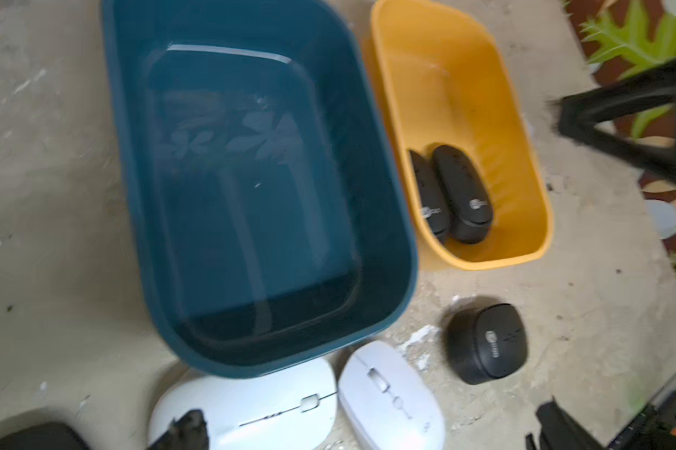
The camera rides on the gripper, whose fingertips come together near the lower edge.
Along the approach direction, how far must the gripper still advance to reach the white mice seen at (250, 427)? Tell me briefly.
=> The white mice seen at (250, 427): 74 millimetres.
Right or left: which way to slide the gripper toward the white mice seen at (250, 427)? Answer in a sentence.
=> I'm going with left.
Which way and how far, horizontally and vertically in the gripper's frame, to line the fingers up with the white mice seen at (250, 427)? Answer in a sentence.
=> Move 73 millimetres to the left and 104 millimetres down.
